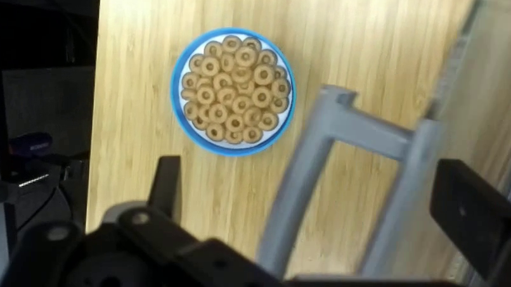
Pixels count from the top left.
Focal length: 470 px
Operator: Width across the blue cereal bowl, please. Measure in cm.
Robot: 9.9 centimetres
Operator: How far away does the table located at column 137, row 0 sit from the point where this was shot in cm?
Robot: 41.0 centimetres
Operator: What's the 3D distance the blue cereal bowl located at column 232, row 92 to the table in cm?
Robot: 12.8 centimetres
